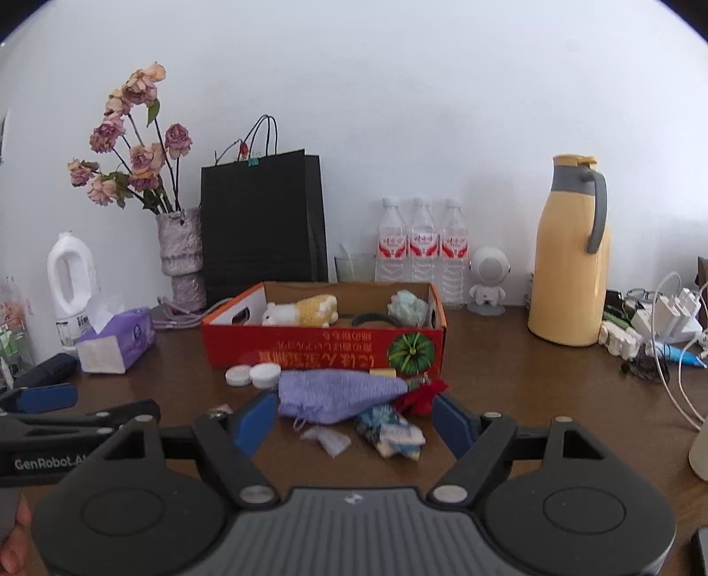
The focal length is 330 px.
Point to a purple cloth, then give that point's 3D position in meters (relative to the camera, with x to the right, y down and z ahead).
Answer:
(336, 394), at (-0.019, 0.077, 0.332)

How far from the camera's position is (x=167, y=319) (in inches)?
25.66

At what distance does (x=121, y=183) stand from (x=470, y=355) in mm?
784

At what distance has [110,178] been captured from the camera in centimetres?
51.7

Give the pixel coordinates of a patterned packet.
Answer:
(391, 432)

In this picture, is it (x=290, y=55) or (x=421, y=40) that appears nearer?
(x=421, y=40)

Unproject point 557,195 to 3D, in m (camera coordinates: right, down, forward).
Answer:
(0.325, -0.198, 0.430)

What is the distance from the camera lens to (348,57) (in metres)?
0.549

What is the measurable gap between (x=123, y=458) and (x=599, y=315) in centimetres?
59.8

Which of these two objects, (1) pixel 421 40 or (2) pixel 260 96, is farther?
(2) pixel 260 96

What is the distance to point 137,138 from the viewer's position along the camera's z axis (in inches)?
25.95

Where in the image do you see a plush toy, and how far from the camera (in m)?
[301,310], 0.518 m

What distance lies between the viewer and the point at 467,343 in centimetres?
49.6

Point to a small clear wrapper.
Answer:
(327,438)

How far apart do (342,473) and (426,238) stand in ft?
1.559

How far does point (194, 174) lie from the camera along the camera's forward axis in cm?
68.7

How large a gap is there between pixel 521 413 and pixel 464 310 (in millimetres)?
349

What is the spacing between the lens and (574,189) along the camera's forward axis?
15.80 inches

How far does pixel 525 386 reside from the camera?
0.365 metres

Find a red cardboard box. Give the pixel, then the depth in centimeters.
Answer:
(323, 350), 40.0 centimeters

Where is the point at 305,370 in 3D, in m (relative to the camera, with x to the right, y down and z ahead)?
(-0.064, 0.065, 0.415)

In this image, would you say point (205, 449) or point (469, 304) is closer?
point (205, 449)
